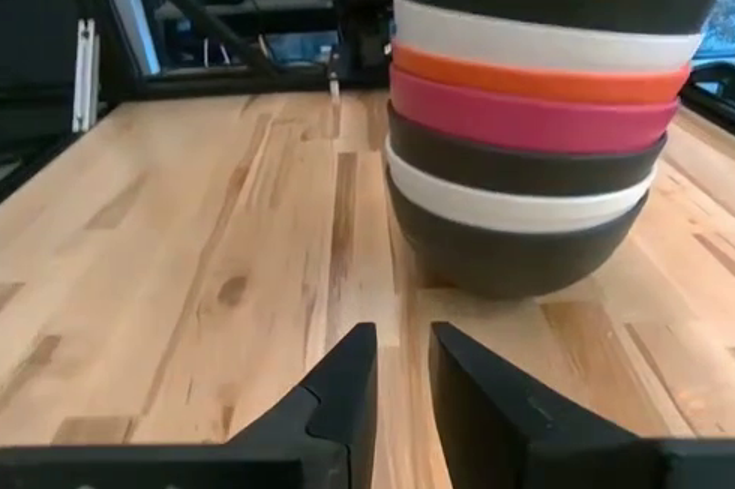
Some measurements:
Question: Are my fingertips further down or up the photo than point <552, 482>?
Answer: Up.

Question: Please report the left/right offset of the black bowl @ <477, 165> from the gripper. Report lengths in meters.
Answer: Right: 0.043 m.

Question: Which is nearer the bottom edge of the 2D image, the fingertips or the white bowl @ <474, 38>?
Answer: The fingertips.

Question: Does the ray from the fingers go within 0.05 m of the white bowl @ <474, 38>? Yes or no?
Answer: No.

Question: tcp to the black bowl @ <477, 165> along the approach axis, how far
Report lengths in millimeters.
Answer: 128 mm.

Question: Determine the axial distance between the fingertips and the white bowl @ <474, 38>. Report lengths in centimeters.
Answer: 12.2 cm.

